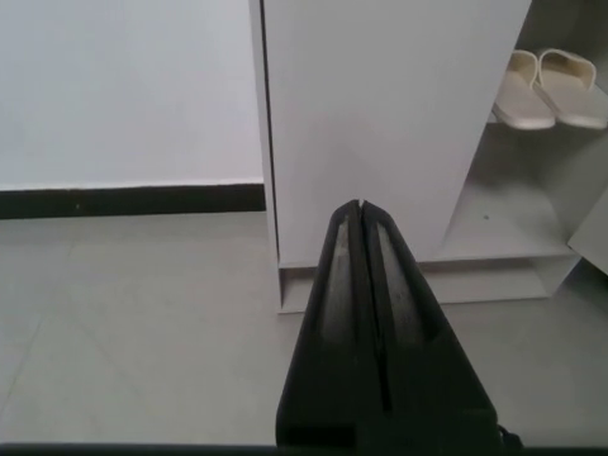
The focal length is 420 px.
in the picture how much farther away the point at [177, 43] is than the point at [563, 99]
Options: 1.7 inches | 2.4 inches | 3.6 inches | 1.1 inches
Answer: 3.6 inches
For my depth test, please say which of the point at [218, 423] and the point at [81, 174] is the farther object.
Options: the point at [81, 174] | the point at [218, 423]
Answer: the point at [81, 174]
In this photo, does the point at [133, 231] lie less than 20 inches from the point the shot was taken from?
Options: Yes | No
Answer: No
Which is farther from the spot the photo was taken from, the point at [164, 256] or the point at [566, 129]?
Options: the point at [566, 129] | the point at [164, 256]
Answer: the point at [164, 256]
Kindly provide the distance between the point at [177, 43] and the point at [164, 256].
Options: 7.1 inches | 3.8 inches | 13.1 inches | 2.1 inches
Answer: 13.1 inches
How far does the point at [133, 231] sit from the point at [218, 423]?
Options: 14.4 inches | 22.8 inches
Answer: 14.4 inches
